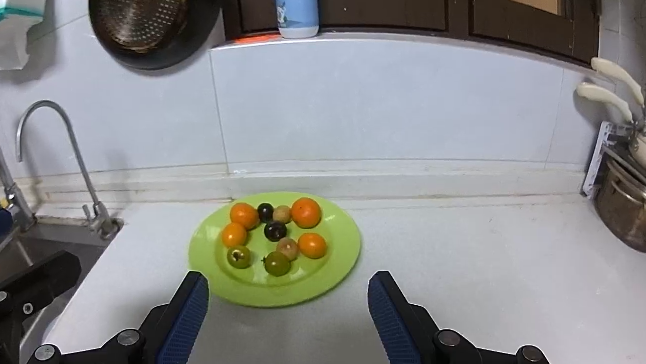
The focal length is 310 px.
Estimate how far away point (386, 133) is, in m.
0.443
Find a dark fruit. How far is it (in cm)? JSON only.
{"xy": [273, 231], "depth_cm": 39.7}
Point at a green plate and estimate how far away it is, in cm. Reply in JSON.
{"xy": [309, 278], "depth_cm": 33.5}
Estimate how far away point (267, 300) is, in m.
0.305
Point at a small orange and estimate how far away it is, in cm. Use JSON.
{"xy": [312, 245], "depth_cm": 36.3}
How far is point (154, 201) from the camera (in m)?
0.529
